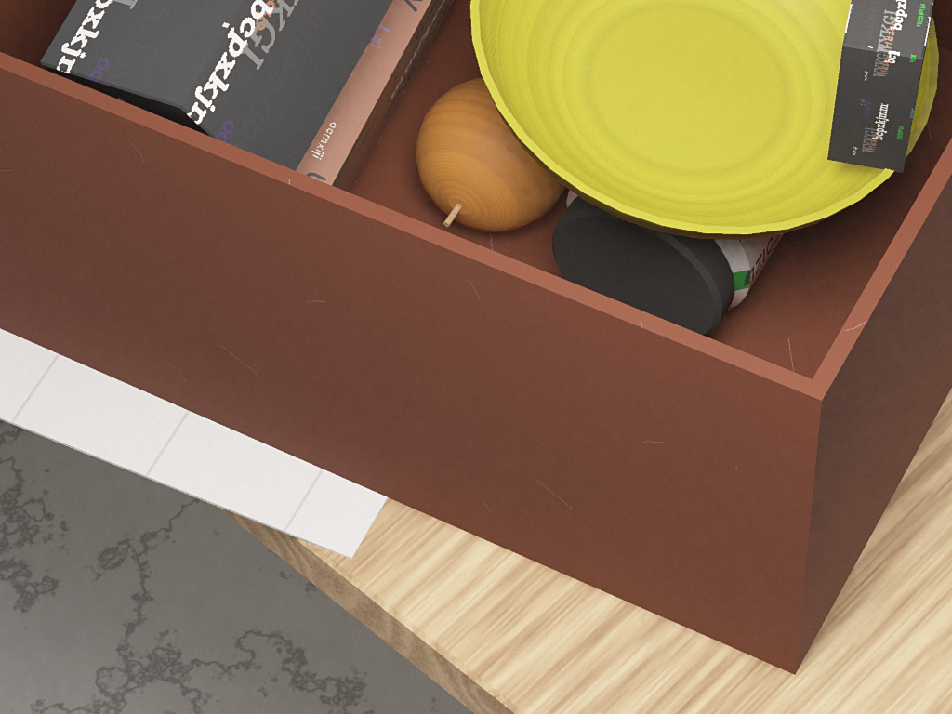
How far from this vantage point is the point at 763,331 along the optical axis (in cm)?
119.3

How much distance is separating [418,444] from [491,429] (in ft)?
0.139

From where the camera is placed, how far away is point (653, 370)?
3.296 feet

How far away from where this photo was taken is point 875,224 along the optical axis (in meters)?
1.222

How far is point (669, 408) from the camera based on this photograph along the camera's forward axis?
1017mm

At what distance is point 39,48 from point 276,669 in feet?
2.225

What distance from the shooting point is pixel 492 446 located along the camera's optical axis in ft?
3.583

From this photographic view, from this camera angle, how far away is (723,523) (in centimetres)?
105.4

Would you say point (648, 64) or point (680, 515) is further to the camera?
point (648, 64)

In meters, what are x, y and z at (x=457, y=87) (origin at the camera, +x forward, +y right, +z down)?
(1.200, -0.007, -0.104)

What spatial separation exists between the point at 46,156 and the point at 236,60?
0.275 feet

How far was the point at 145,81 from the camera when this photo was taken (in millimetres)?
1057

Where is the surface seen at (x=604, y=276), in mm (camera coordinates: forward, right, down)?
(1169, 48, -30)

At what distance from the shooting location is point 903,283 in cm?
101.7

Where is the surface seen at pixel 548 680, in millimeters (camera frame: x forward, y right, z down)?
(1112, 26, 115)

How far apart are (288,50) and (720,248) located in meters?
0.181

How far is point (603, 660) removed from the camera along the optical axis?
1.116 meters

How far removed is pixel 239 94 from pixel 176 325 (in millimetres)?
113

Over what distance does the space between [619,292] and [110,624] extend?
0.794m

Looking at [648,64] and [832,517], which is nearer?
[832,517]
